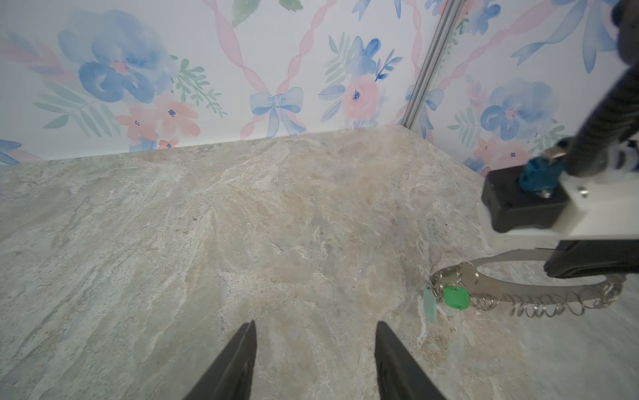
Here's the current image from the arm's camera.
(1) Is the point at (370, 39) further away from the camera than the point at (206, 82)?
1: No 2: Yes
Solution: 2: Yes
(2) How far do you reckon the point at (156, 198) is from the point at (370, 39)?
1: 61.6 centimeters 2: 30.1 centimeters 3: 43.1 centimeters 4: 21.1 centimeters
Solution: 1: 61.6 centimeters
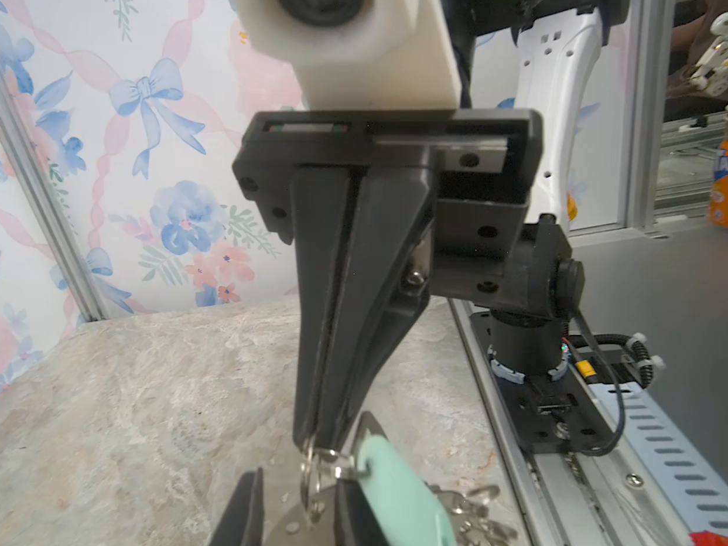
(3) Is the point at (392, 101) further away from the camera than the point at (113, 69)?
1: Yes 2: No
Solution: 2: No
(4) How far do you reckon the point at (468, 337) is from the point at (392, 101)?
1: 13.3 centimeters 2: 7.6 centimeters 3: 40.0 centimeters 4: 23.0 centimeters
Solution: 3: 40.0 centimeters
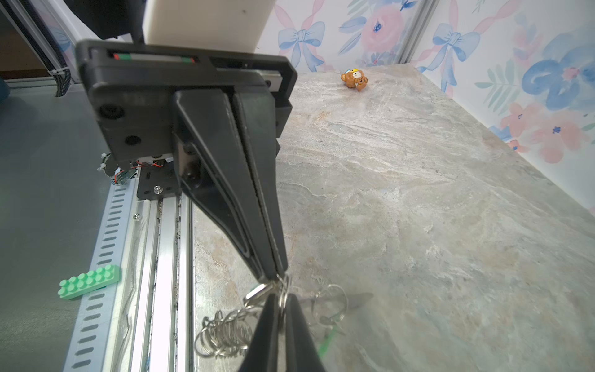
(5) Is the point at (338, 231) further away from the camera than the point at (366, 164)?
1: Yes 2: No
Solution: 2: No
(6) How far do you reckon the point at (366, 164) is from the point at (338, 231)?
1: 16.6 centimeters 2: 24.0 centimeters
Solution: 1: 16.6 centimeters
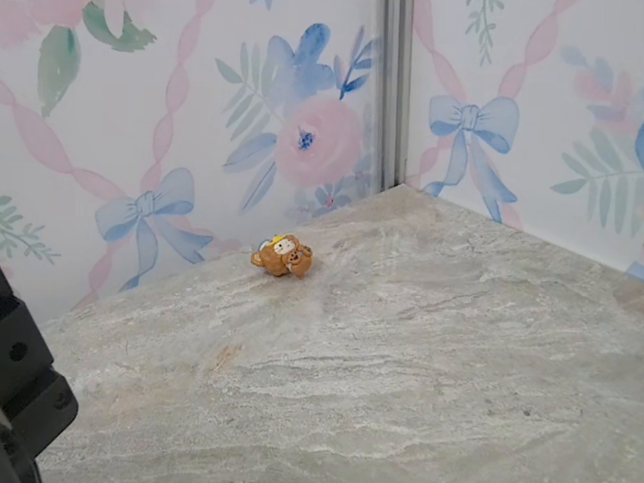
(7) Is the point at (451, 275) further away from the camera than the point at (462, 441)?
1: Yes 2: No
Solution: 1: Yes
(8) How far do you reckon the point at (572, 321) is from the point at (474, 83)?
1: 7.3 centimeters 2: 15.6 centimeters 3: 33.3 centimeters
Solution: 3: 33.3 centimeters
